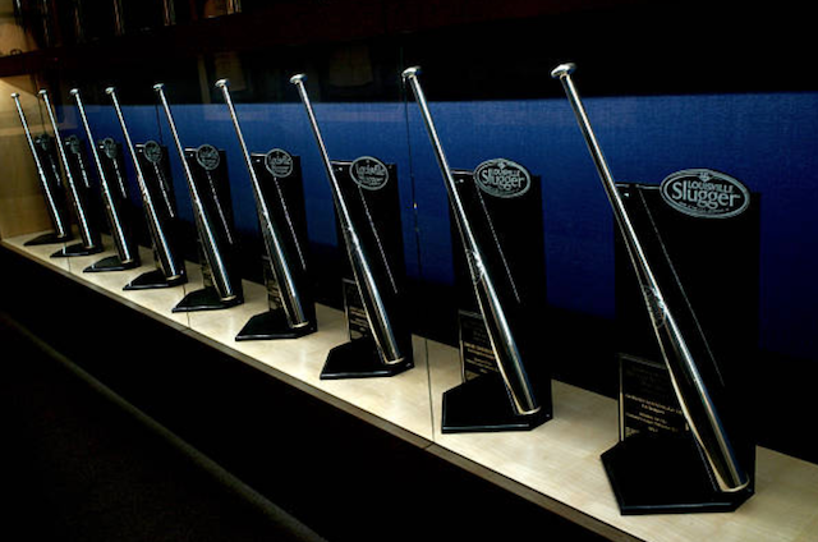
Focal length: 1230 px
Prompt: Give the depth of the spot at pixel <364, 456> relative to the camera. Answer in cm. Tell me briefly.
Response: Measured from the camera, the spot at pixel <364, 456> is 292.6 centimetres away.

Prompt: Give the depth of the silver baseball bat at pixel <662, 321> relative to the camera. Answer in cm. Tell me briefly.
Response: Measured from the camera, the silver baseball bat at pixel <662, 321> is 233.6 centimetres away.

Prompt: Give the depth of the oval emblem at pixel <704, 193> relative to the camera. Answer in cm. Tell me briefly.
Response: Measured from the camera, the oval emblem at pixel <704, 193> is 224.7 centimetres away.

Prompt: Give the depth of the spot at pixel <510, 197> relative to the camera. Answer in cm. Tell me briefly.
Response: Measured from the camera, the spot at pixel <510, 197> is 260.0 centimetres away.

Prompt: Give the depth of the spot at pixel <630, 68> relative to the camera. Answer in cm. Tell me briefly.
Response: Measured from the camera, the spot at pixel <630, 68> is 263.0 centimetres away.

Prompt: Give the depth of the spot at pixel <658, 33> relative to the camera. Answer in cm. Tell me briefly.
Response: Measured from the camera, the spot at pixel <658, 33> is 256.1 centimetres away.

